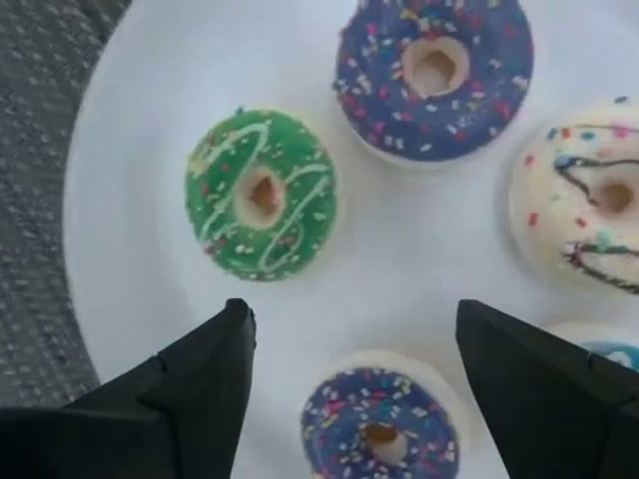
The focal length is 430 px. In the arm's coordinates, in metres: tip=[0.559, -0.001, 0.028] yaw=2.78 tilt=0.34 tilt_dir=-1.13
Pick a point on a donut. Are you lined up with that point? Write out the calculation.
Donut: at (434, 71)
Going straight down, the gripper lands at: (372, 292)
Gap right in the image ≈ 0.017 m
Gap up in the image ≈ 0.060 m
Image right, in the arm's axes = (cos(yaw), sin(yaw)) = (cos(2.78), sin(2.78)) = (-0.935, 0.354)
Image up, in the arm's axes = (-sin(yaw), cos(yaw)) = (-0.354, -0.935)
Move = gap right × image right + gap up × image up = 0.017 × (-0.935, 0.354) + 0.060 × (-0.354, -0.935) = (-0.037, -0.050) m
Target = tip + move = (0.559, -0.001) + (-0.037, -0.050) = (0.522, -0.051) m
Length of the move = √((-0.037)² + (-0.050)²) = 0.062 m
Lined up (within 0.02 m)? 0.062 ≥ 0.02, so no
